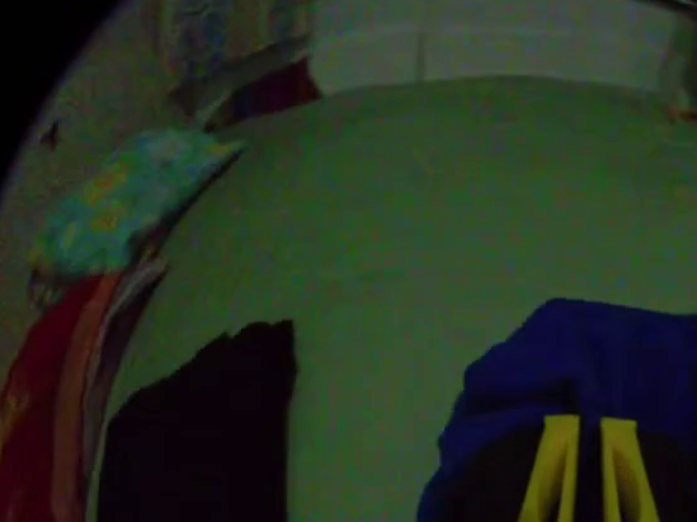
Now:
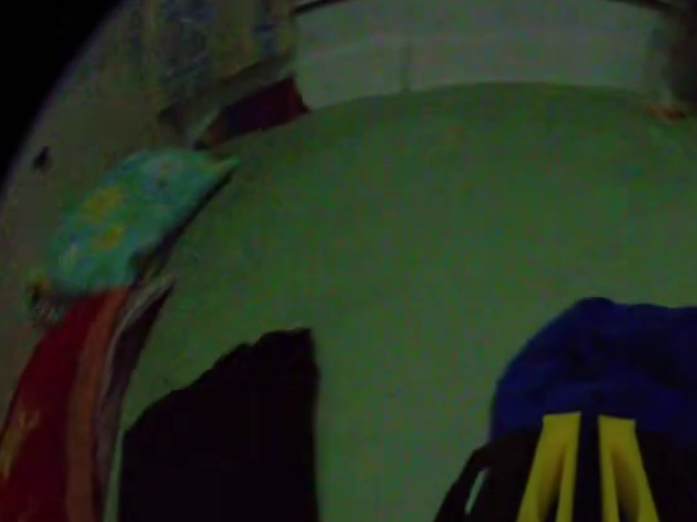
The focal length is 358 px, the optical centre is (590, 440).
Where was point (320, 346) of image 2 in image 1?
[301, 339]
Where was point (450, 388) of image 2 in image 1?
[432, 387]
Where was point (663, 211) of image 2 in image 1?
[670, 212]
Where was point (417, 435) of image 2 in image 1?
[394, 435]
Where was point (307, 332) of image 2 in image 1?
[290, 324]
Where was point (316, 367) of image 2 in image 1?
[299, 359]
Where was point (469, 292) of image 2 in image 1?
[460, 287]
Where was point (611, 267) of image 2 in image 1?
[612, 266]
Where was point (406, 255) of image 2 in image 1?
[400, 247]
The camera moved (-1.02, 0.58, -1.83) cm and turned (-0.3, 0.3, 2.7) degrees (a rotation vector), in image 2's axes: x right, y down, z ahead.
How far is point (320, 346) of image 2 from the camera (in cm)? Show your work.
In image 1: (301, 339)
Lens distortion: too large to triangulate
Estimated depth ≈ 26.3 cm
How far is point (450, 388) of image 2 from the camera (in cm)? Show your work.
In image 1: (432, 387)
Lens distortion: too large to triangulate
Estimated depth ≈ 26.9 cm
